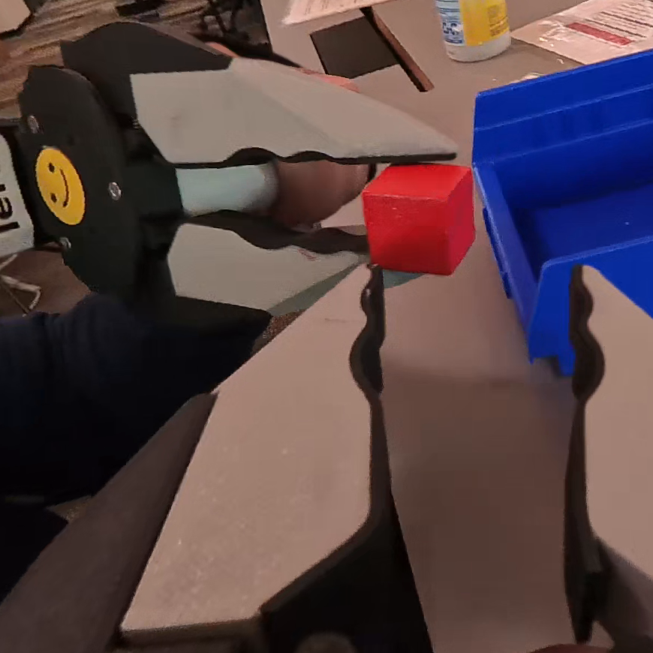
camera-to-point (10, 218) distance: 23.8 centimeters
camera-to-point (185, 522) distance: 7.9 centimeters
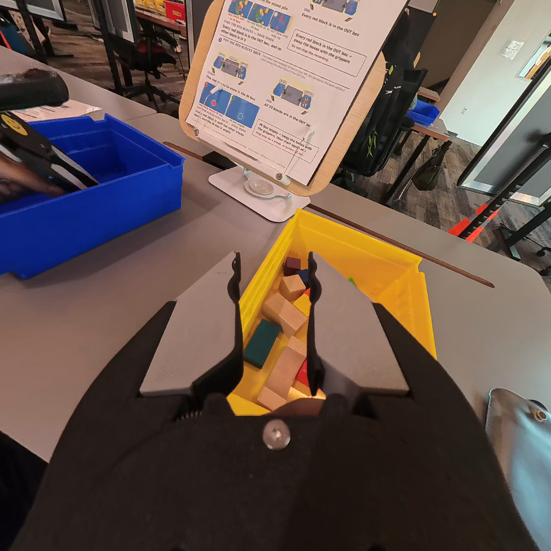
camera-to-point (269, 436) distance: 5.1 centimeters
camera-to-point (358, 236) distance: 37.1 centimeters
